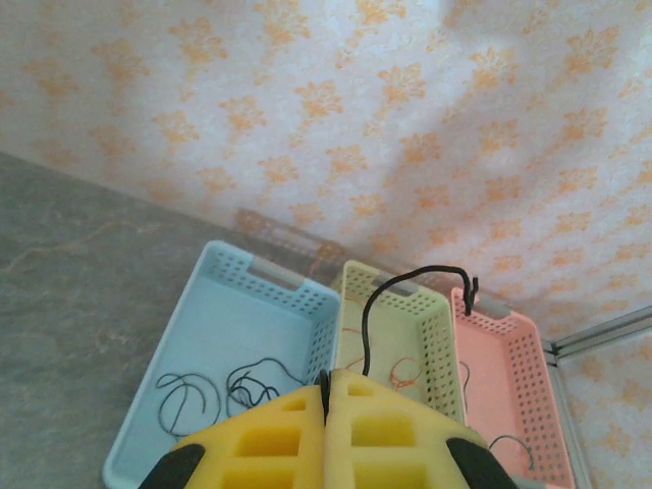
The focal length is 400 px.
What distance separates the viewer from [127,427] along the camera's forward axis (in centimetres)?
38.4

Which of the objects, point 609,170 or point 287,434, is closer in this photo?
point 287,434

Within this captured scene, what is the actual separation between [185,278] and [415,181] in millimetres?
352

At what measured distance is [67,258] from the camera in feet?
1.694

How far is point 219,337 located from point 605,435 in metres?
0.794

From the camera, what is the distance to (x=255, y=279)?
0.573 metres

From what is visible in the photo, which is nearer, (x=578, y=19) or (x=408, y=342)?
(x=578, y=19)

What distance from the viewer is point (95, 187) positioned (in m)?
0.585

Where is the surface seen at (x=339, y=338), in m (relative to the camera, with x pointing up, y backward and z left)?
(-0.126, -0.542, -0.025)

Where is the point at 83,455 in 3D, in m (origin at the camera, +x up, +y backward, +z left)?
(-0.223, -0.421, 0.253)

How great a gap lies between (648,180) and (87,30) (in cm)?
69.5

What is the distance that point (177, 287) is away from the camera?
56.4cm

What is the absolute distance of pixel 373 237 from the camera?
0.657 metres

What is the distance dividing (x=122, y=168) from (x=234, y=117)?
0.199 m

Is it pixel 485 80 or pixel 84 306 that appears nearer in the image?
pixel 485 80

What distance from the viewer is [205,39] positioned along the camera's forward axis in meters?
0.409

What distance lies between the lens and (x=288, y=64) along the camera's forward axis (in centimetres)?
42.6

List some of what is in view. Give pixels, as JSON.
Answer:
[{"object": "black cable", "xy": [408, 273]}, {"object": "blue basket", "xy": [173, 336]}]
